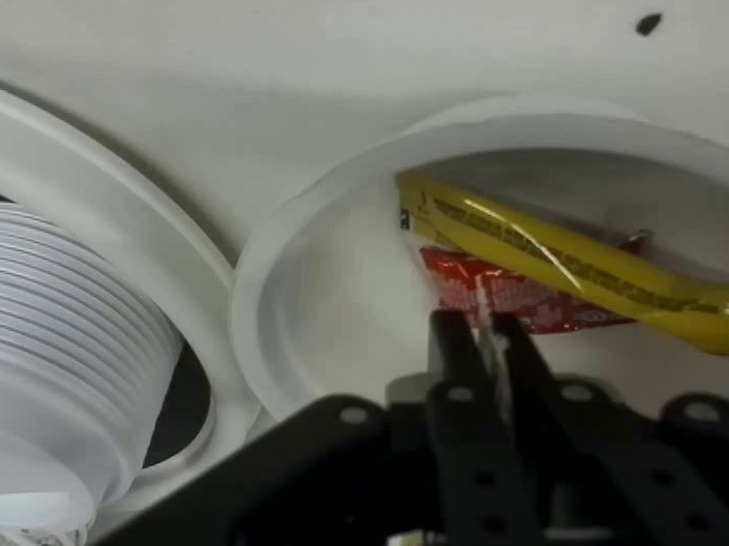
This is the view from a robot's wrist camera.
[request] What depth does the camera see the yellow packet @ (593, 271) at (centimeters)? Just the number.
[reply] 20.0
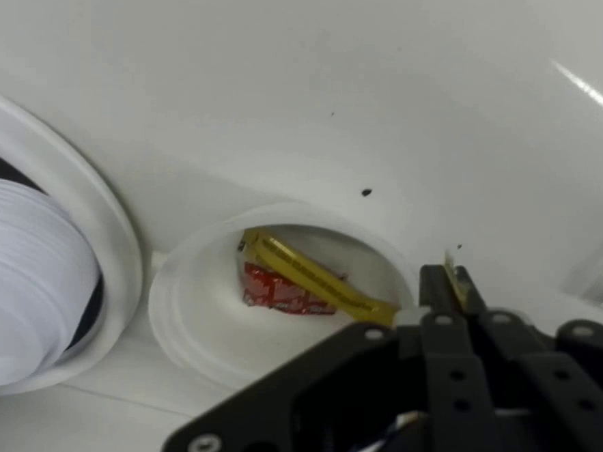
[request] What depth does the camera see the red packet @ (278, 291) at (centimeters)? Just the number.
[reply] 32.7
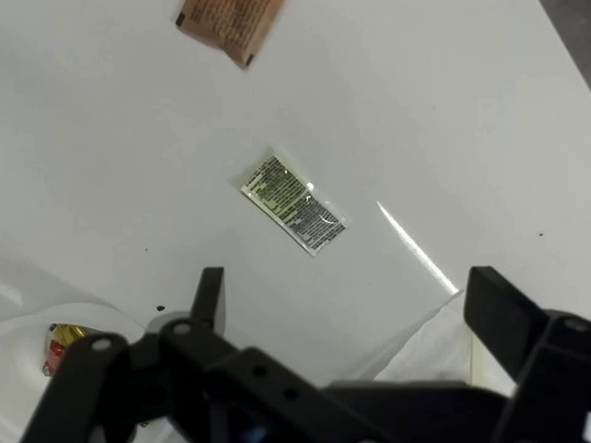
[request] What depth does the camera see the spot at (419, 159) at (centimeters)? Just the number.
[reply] 31.8
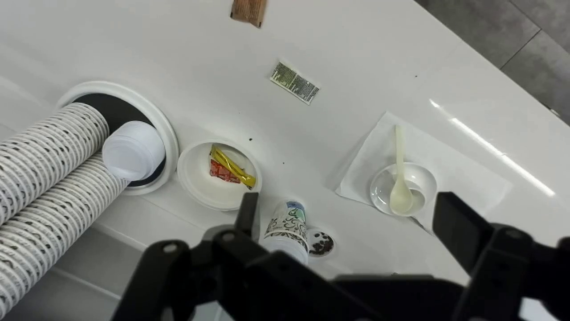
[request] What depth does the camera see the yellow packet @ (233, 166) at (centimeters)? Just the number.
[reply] 60.6
